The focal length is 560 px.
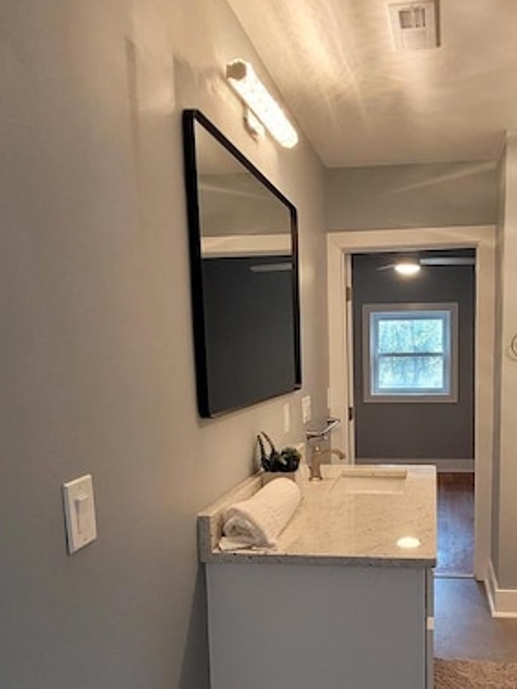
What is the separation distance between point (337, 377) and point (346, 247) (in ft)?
2.46

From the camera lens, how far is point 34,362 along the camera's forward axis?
3.12 ft

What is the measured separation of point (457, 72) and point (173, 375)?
164cm

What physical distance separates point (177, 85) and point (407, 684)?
161cm

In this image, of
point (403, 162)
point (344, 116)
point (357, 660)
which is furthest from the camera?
point (403, 162)

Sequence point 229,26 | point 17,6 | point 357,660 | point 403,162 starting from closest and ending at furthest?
point 17,6, point 357,660, point 229,26, point 403,162

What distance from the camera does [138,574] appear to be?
3.91 ft

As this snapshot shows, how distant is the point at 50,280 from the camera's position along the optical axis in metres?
1.01

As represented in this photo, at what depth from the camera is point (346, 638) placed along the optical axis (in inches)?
53.5

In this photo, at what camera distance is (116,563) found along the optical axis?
1114mm

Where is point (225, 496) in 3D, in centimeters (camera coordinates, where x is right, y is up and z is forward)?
(-8, -48, 167)

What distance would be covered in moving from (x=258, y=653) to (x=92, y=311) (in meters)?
1.00

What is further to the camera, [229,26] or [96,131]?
[229,26]

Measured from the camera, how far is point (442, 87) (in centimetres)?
229

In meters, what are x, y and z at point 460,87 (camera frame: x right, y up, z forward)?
(0.83, 1.00, 2.28)

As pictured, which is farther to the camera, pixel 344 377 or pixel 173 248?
pixel 344 377

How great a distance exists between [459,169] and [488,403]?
1317mm

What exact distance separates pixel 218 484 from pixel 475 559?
2.35 meters

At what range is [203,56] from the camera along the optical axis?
5.42 feet

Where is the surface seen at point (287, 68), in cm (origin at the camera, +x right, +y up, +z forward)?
(15, 99, 225)

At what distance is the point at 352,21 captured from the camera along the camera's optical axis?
1.90 m

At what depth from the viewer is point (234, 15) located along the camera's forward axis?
1903mm

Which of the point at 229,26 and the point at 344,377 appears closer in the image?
the point at 229,26
